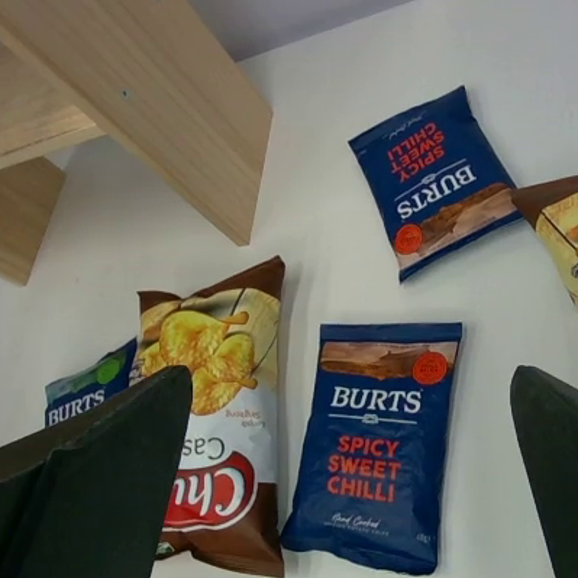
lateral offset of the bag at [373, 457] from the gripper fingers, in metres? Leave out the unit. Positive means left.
-0.017
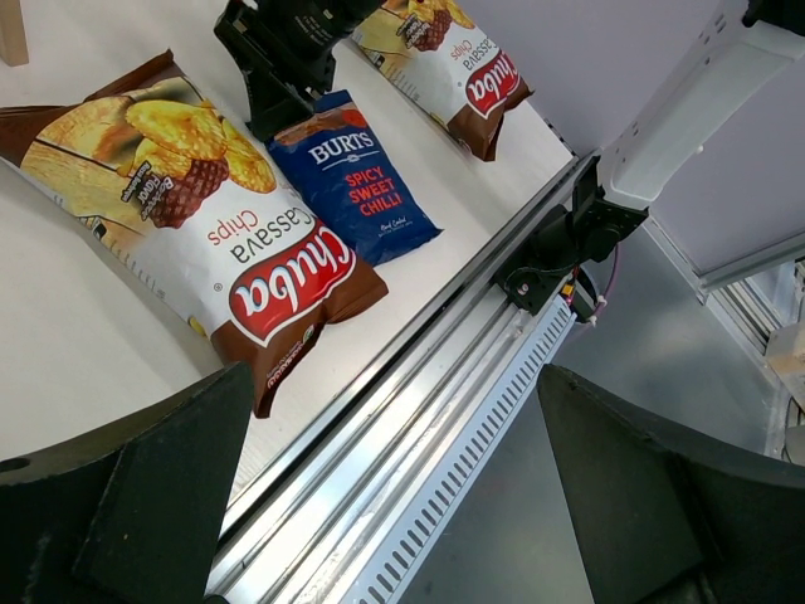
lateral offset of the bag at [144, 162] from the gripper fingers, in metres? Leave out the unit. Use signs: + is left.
0.174
